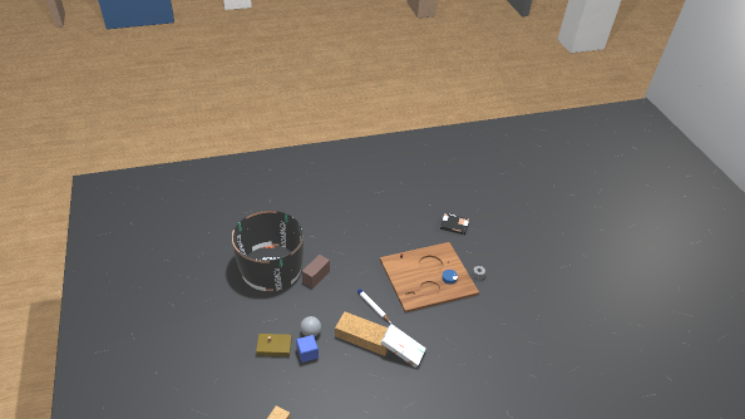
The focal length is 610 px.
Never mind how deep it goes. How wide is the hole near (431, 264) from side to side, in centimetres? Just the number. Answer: 5.2
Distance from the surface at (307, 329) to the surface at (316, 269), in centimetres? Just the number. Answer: 14.8
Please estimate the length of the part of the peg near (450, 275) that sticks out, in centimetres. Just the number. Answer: 1.2
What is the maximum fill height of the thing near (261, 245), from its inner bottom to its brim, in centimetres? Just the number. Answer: 9.8
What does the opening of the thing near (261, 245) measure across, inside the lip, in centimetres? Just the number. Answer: 13.9
